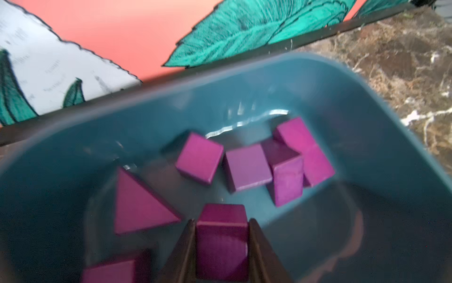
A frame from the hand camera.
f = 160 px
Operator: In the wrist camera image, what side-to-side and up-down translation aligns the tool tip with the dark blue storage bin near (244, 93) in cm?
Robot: 1.9 cm to the right, 5.8 cm up.
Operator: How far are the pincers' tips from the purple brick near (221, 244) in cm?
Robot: 1.7 cm.
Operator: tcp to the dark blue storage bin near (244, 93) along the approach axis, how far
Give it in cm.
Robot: 7.5 cm.
